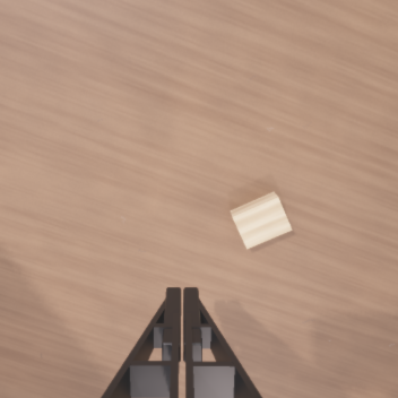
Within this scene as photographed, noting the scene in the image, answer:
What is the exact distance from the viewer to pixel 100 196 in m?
0.228

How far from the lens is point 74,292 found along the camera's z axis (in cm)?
24.3

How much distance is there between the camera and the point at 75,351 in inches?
10.00

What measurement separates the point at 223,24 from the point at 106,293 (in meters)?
0.161

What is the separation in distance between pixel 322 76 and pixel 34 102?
0.486 ft

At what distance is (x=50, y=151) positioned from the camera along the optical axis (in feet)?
0.721

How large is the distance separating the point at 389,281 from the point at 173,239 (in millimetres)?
127

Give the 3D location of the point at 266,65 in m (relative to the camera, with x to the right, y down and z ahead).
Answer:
(0.034, -0.067, 0.213)

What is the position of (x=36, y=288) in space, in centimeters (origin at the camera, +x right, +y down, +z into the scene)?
(-9.6, 5.3, 24.2)

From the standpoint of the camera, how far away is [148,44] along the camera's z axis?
0.681 feet

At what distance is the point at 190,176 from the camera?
0.227 metres

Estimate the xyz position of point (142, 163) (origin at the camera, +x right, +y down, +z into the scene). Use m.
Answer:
(-0.030, -0.019, 0.224)

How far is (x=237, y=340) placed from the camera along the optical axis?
256mm

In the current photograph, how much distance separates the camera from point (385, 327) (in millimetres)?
257

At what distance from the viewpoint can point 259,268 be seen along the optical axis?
0.243m

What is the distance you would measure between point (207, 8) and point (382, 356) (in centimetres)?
22.5
